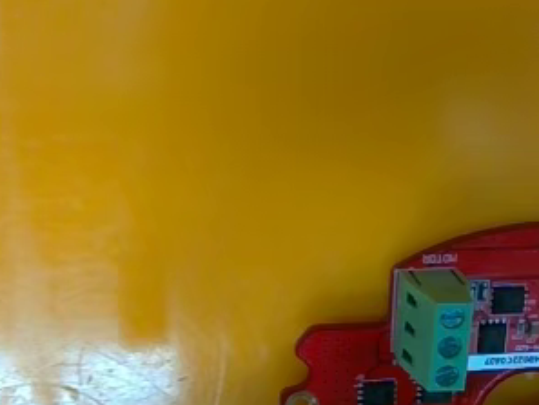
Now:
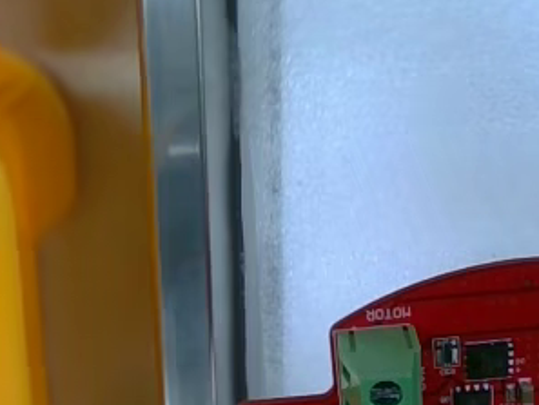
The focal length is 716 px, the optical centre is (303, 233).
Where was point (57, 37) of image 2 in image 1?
out of view
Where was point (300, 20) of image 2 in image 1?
out of view
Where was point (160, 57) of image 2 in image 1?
out of view
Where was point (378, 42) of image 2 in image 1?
out of view
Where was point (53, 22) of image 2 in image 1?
out of view
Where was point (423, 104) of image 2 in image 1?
out of view
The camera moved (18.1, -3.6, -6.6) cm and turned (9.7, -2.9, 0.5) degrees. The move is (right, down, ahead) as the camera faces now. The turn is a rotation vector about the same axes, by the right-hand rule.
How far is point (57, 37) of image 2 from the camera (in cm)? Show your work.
In image 1: out of view, so can't triangulate
Depth ≈ 16.2 cm
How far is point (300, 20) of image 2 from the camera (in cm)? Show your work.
In image 1: out of view, so can't triangulate
Depth ≈ 16.3 cm
